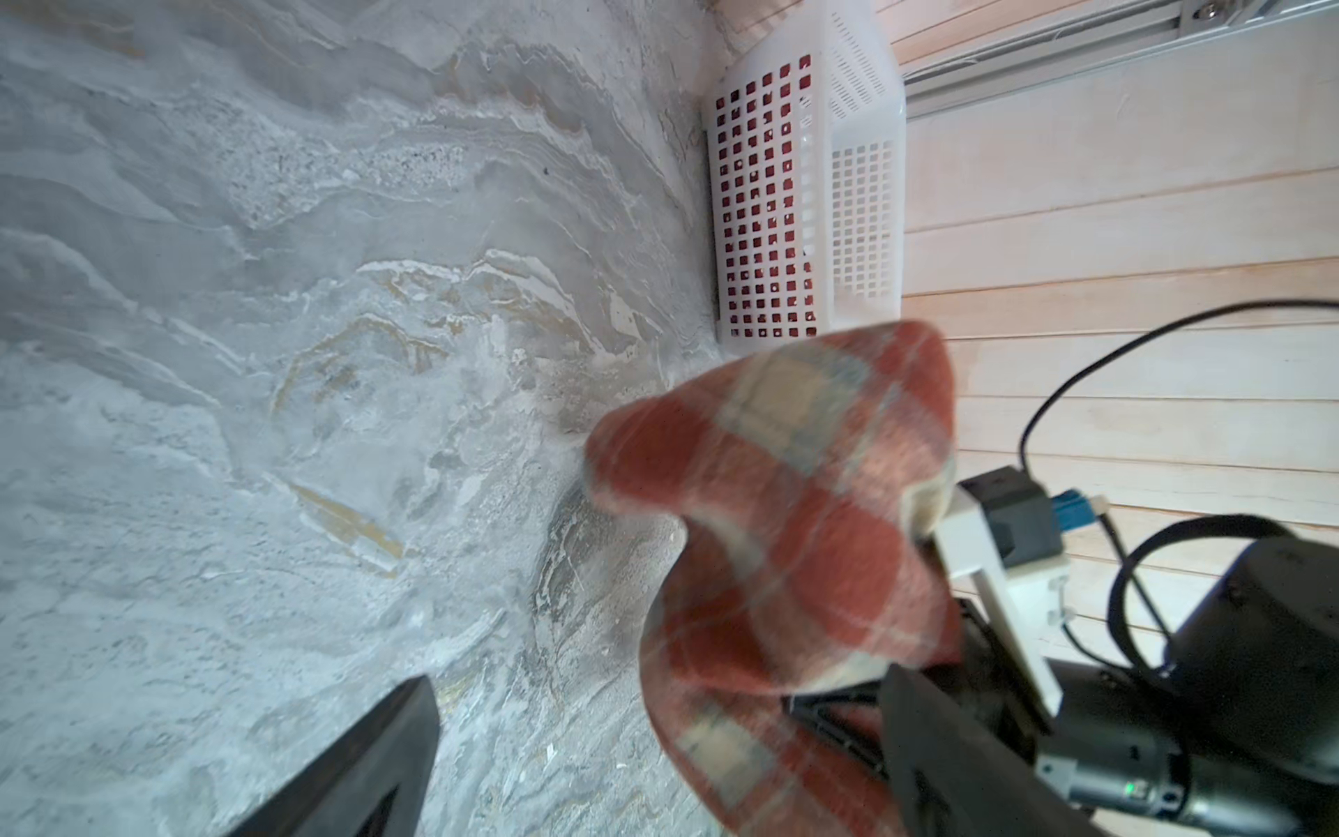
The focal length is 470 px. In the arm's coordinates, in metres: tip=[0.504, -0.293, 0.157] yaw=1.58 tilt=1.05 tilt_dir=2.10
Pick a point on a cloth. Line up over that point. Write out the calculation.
Cloth: at (797, 451)
Where the gripper would land: (344, 575)
Offset right in the image ≈ 0.103 m
Offset up in the image ≈ 0.040 m
Image right, in the arm's axes = (cos(yaw), sin(yaw)) = (cos(1.58), sin(1.58)) = (-0.009, 1.000)
Image up, in the arm's axes = (-sin(yaw), cos(yaw)) = (-1.000, -0.009)
Move = offset right · image right + offset up · image up = 0.103 · (-0.009, 1.000) + 0.040 · (-1.000, -0.009) = (-0.041, 0.103) m
New position = tip + move = (0.504, -0.293) + (-0.041, 0.103) = (0.463, -0.190) m
Distance to move = √((-0.041)² + 0.103²) = 0.111 m
Lined up before the move (within 0.02 m)? 0.111 ≥ 0.02, so no
